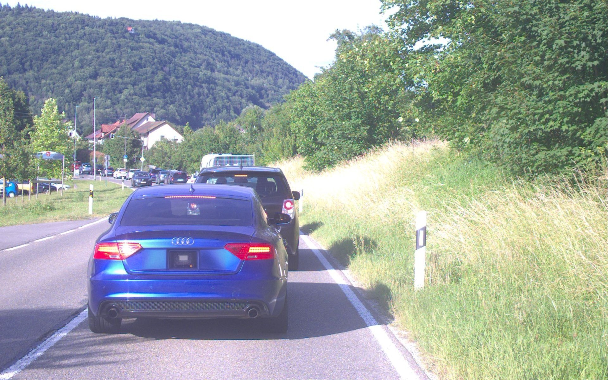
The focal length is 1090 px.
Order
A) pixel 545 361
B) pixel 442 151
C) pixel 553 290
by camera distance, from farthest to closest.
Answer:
pixel 442 151 > pixel 553 290 > pixel 545 361

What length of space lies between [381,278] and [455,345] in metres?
5.81

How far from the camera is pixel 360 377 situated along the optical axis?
319 inches

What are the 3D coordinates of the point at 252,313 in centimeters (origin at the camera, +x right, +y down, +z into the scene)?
(-42, 108, 924)

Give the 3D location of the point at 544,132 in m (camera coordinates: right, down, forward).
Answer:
(5.04, -1.10, 22.56)

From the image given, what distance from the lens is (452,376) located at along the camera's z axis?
802 centimetres

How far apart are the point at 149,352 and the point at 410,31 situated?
22.3 metres

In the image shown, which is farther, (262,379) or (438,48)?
(438,48)

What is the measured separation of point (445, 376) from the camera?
8050mm

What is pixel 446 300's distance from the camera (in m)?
11.6

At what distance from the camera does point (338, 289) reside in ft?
46.7

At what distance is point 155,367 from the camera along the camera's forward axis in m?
8.39

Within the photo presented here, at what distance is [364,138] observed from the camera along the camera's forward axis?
60.7 metres

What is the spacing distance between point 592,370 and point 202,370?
2.94 metres

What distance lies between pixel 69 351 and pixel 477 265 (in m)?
6.05

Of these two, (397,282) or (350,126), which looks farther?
(350,126)

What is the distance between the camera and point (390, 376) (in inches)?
320

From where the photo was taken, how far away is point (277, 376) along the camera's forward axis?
8110 mm

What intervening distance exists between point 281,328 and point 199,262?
110 cm

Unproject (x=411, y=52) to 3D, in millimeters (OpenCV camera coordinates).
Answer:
(3178, -3847, 31380)

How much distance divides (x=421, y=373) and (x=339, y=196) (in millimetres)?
31175

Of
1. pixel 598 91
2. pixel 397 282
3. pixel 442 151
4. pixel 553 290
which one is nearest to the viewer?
pixel 553 290
